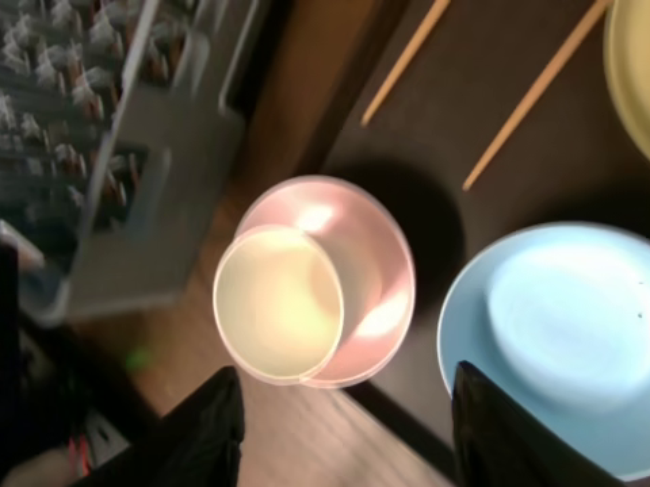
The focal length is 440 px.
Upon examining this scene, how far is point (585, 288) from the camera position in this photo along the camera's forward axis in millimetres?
229

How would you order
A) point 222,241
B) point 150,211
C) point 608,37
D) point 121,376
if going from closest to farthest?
point 608,37 → point 150,211 → point 222,241 → point 121,376

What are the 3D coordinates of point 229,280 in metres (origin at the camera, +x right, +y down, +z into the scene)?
(-0.051, 0.020, 0.236)

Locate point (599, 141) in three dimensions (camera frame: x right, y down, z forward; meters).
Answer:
(0.145, -0.054, 0.226)

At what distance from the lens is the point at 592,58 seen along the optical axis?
224mm

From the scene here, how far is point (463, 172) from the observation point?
0.846ft

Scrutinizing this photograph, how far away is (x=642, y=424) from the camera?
8.04 inches

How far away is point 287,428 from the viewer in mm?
329

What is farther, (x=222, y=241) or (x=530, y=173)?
(x=222, y=241)

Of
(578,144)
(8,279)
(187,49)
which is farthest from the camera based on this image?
(187,49)

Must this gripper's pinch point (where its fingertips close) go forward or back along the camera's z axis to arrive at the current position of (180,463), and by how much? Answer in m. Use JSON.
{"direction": "back", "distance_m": 0.030}

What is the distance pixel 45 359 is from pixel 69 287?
0.191 m

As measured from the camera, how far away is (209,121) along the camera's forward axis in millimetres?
292

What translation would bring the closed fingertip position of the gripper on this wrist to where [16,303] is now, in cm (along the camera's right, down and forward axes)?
(-13.0, -1.0, 8.9)

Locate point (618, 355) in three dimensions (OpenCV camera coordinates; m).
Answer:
(0.155, 0.059, 0.225)

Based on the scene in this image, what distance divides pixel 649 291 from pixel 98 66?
0.413m

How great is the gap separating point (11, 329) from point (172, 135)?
140 mm

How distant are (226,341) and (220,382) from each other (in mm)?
151

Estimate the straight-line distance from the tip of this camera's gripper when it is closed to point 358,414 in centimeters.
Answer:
22.5

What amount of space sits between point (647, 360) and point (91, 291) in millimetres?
323

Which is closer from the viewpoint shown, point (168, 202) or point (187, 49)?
point (187, 49)

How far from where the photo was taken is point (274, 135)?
0.313m

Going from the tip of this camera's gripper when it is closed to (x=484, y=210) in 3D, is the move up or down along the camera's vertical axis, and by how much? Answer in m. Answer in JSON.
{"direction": "up", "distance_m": 0.054}

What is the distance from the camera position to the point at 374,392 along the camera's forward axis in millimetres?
294

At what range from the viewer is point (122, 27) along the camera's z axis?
1.149 feet

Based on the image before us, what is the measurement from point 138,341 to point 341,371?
0.218m

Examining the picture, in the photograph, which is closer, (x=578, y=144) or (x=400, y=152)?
(x=578, y=144)
